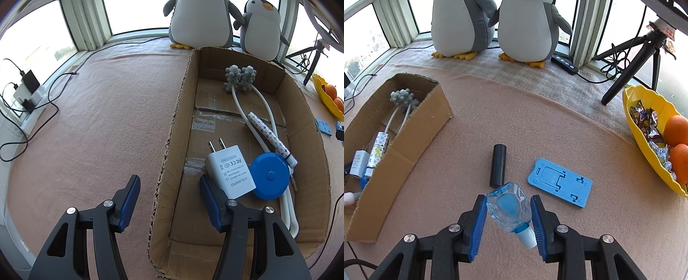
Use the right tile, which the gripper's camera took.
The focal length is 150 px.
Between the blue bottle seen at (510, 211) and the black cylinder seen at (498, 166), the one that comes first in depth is the blue bottle.
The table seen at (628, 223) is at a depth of 146 mm.
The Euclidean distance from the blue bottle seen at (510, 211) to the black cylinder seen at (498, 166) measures 76 mm.
